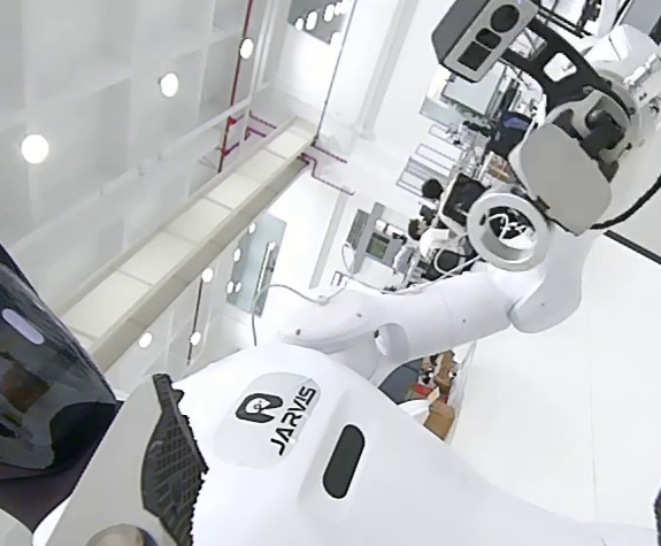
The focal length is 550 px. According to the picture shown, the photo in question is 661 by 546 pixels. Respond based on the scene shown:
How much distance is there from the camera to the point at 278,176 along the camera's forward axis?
6.37 metres

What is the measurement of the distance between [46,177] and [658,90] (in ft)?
16.79

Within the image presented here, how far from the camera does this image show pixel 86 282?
5.20 meters

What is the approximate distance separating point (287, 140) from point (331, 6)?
1.47 metres

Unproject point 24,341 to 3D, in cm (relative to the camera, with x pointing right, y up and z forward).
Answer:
(-24.4, -5.9, 50.2)

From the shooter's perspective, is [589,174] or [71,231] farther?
[71,231]

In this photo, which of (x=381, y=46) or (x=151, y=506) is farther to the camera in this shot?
(x=381, y=46)

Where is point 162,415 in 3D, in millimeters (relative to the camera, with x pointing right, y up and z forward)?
(-33, -29, 117)

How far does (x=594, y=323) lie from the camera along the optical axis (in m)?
3.76

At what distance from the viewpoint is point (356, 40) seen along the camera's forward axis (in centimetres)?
590.1

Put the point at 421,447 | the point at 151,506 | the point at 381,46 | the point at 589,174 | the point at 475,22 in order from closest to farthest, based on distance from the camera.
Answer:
the point at 151,506
the point at 589,174
the point at 475,22
the point at 421,447
the point at 381,46

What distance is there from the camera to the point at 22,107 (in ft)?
14.84

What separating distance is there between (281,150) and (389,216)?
139.2cm

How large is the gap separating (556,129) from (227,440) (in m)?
0.31

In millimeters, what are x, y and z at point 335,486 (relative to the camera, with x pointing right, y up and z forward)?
(-2, -159, 405)

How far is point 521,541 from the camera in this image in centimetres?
42.8

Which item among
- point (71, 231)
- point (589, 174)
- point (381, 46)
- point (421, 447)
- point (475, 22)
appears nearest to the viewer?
point (589, 174)

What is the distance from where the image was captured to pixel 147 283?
17.192 feet

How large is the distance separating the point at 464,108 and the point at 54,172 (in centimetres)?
320.3

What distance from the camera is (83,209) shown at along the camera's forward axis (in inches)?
199.70

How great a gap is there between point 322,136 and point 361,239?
1.30m

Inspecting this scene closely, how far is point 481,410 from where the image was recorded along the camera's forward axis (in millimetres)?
4290
